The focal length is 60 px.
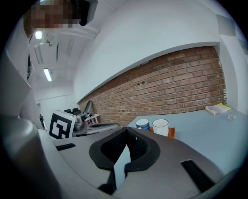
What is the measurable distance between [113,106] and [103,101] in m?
0.362

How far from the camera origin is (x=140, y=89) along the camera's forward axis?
744 mm

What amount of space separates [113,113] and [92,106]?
1013mm

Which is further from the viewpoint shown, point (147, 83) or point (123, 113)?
point (123, 113)

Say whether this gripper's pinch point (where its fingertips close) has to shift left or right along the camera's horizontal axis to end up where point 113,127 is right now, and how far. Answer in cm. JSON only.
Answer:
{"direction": "left", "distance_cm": 3.0}

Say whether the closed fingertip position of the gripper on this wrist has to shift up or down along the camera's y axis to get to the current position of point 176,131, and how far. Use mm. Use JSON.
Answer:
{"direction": "down", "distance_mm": 175}

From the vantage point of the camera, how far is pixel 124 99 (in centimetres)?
93.8

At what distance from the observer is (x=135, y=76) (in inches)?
29.57

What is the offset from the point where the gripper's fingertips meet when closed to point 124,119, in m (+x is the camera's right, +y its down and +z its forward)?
(-0.015, 0.291, 0.906)

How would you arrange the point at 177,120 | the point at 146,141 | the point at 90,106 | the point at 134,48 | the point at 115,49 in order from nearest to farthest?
the point at 146,141
the point at 177,120
the point at 134,48
the point at 115,49
the point at 90,106

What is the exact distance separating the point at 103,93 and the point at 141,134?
1292mm

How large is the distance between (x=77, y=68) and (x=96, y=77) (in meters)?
2.134

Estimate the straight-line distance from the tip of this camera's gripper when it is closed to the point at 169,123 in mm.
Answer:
543

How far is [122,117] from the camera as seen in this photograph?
1040 mm

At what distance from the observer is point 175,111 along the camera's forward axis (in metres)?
0.542

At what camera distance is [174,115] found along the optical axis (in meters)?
0.525

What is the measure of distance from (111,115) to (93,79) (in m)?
0.886

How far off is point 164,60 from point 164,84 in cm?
27.1

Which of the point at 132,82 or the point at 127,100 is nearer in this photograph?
the point at 132,82

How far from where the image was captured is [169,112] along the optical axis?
22.95 inches

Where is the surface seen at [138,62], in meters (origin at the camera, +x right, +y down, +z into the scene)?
(0.143, -0.416, 0.595)

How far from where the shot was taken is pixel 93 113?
72.34 inches

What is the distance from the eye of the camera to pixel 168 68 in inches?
20.05

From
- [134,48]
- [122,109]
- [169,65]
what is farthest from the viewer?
[122,109]

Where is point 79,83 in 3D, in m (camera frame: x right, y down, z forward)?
(-1.790, -0.616, 1.899)

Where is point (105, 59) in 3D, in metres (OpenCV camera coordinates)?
(-0.343, -0.672, 0.840)
